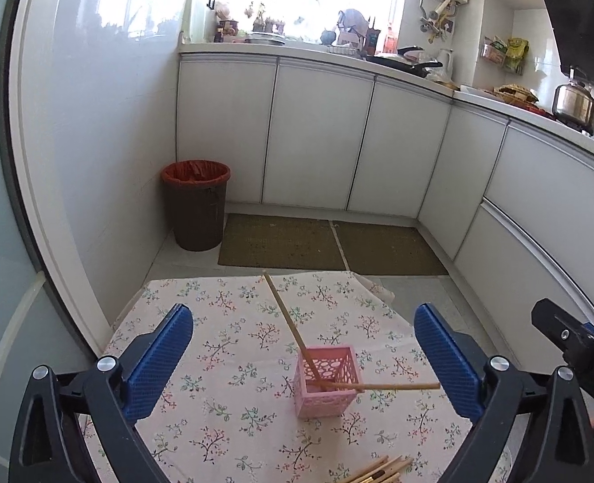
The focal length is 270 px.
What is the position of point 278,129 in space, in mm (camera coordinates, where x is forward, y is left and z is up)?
(1063, 77, 459)

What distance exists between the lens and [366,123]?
1.07m

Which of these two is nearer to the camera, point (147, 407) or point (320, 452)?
point (147, 407)

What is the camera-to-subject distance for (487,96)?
961mm

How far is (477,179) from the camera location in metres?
0.90

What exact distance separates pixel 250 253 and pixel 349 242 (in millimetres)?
459

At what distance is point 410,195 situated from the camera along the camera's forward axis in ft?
4.23

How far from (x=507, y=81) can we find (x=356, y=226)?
4.410 feet

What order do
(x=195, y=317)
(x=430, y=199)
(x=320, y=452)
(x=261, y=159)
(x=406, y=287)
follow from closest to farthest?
(x=320, y=452)
(x=195, y=317)
(x=406, y=287)
(x=261, y=159)
(x=430, y=199)

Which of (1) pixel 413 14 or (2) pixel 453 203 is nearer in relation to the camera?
(2) pixel 453 203

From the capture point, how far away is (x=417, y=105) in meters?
1.02

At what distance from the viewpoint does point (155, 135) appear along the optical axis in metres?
0.83

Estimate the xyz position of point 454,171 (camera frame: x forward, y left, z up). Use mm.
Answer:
(1045, -701, 306)

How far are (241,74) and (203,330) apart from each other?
93.2cm

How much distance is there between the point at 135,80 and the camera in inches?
22.83

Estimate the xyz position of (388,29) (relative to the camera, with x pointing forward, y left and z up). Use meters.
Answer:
(1.274, -0.573, 1.339)

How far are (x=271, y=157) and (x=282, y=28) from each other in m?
0.91

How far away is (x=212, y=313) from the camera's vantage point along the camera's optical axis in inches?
19.16

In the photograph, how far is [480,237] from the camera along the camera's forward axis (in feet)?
2.90

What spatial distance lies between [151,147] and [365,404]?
0.95 metres

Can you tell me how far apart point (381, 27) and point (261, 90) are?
104.9 centimetres

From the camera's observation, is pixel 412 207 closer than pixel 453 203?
No

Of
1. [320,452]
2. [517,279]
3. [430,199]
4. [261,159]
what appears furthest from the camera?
[430,199]
